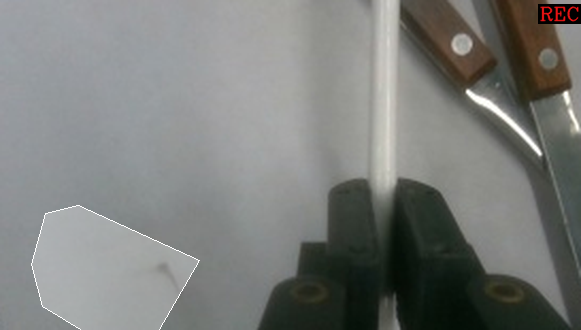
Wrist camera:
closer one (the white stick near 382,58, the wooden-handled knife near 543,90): The white stick
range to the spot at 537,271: 5.0 in
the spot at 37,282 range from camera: 5.2 in
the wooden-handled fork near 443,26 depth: 4.9 in
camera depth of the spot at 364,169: 5.2 in
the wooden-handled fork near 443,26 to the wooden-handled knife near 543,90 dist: 1.3 in
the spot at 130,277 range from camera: 5.1 in
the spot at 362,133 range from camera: 5.2 in
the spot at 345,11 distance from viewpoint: 5.3 in
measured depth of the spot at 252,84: 5.3 in
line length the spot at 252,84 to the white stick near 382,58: 2.1 in
